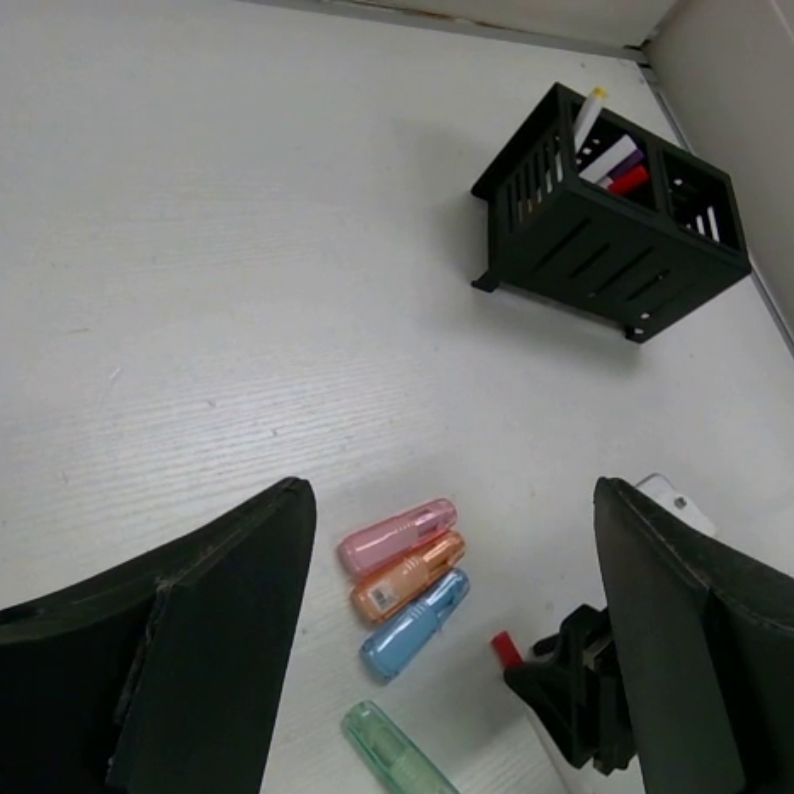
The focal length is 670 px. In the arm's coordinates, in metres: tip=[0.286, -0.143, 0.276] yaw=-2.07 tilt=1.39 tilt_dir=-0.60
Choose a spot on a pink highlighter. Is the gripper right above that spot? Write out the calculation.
Pink highlighter: pixel (388, 539)
Where the gripper would land: (224, 644)
Gap right in the picture ~ 0.085 m
Gap up in the picture ~ 0.067 m
Picture right, in the arm's axes = (cos(yaw), sin(yaw)) = (cos(-2.07), sin(-2.07)) = (-0.479, -0.878)
Picture up, in the arm's axes = (-sin(yaw), cos(yaw)) = (0.878, -0.479)
Move = gap right * picture right + gap up * picture up = 0.085 * (-0.479, -0.878) + 0.067 * (0.878, -0.479) = (0.018, -0.107) m
Goal = tip + move = (0.286, -0.143) + (0.018, -0.107) = (0.304, -0.250) m
Length of the move = sqrt(0.018**2 + (-0.107)**2) = 0.109 m
Lined up (within 0.02 m)? 0.109 >= 0.02, so no
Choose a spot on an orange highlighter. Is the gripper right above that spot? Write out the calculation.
Orange highlighter: pixel (388, 590)
Where the gripper would land: (224, 644)
Gap right in the picture ~ 0.088 m
Gap up in the picture ~ 0.037 m
Picture right, in the arm's axes = (cos(yaw), sin(yaw)) = (cos(-2.07), sin(-2.07)) = (-0.479, -0.878)
Picture up, in the arm's axes = (-sin(yaw), cos(yaw)) = (0.878, -0.479)
Move = gap right * picture right + gap up * picture up = 0.088 * (-0.479, -0.878) + 0.037 * (0.878, -0.479) = (-0.010, -0.095) m
Goal = tip + move = (0.286, -0.143) + (-0.010, -0.095) = (0.276, -0.238) m
Length of the move = sqrt((-0.010)**2 + (-0.095)**2) = 0.096 m
Lined up (within 0.02 m)? 0.096 >= 0.02, so no
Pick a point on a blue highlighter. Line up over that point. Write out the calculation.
Blue highlighter: pixel (398, 641)
Where the gripper would land: (224, 644)
Gap right in the picture ~ 0.097 m
Gap up in the picture ~ 0.007 m
Picture right, in the arm's axes = (cos(yaw), sin(yaw)) = (cos(-2.07), sin(-2.07)) = (-0.479, -0.878)
Picture up, in the arm's axes = (-sin(yaw), cos(yaw)) = (0.878, -0.479)
Move = gap right * picture right + gap up * picture up = 0.097 * (-0.479, -0.878) + 0.007 * (0.878, -0.479) = (-0.040, -0.089) m
Goal = tip + move = (0.286, -0.143) + (-0.040, -0.089) = (0.246, -0.232) m
Length of the move = sqrt((-0.040)**2 + (-0.089)**2) = 0.098 m
Lined up to begin with (within 0.02 m)? 0.098 >= 0.02, so no
